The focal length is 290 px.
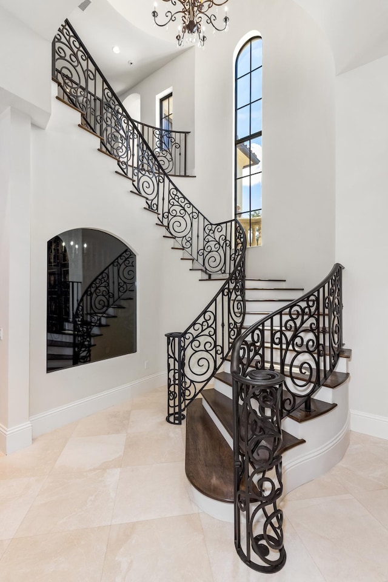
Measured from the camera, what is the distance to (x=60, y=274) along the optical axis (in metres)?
3.29

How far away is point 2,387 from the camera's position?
9.05 ft

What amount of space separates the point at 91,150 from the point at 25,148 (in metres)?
0.88

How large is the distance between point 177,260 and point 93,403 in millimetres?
2336

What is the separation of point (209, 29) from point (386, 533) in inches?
324

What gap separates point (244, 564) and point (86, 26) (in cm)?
822

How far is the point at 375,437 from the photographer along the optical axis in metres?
2.96

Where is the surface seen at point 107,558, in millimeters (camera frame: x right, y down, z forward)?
(-474, 1458, 1596)

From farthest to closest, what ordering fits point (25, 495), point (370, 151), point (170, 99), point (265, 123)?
1. point (170, 99)
2. point (265, 123)
3. point (370, 151)
4. point (25, 495)

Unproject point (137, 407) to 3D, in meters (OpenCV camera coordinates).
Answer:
(-0.71, 1.47, 3.70)

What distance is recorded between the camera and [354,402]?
3.12 metres

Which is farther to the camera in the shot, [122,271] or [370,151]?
[122,271]

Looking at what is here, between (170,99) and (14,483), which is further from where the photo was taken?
(170,99)

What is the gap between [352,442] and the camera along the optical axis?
2.86 metres

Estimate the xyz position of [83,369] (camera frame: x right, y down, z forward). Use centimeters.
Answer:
(-131, 93, 348)

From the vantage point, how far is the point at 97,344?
3689 millimetres

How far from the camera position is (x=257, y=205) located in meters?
5.66

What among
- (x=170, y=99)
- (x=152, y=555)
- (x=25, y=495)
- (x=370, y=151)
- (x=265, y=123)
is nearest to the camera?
(x=152, y=555)

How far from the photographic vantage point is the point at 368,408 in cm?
305

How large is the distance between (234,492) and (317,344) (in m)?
1.39

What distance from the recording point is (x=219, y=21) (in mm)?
6090

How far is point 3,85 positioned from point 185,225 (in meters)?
3.57

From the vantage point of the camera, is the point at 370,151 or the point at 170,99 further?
the point at 170,99
